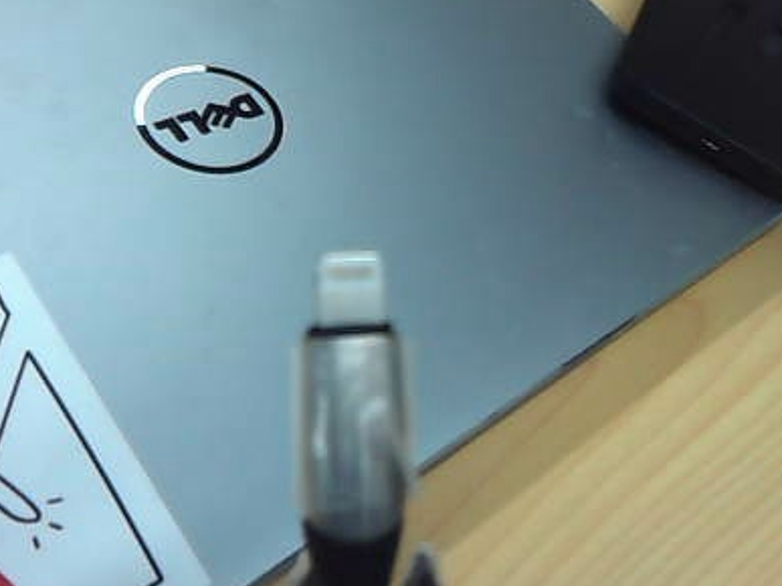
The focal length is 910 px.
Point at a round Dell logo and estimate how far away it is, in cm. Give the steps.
Position in the image: (209, 118)
Edge pixels: (136, 119), (279, 119)
Size in pixels = 279 - 136 = 143 px
Actual size ≈ 3.9 cm
Depth = focal length * actual size / size in pixels = 910 * 3.9 / 143 = 24.8 cm
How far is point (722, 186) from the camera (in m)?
0.311
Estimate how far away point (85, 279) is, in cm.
21.8
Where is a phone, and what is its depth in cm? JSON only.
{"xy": [726, 57], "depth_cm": 34.2}
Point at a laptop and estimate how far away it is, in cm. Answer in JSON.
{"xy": [160, 77], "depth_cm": 26.2}
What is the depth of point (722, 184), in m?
0.311
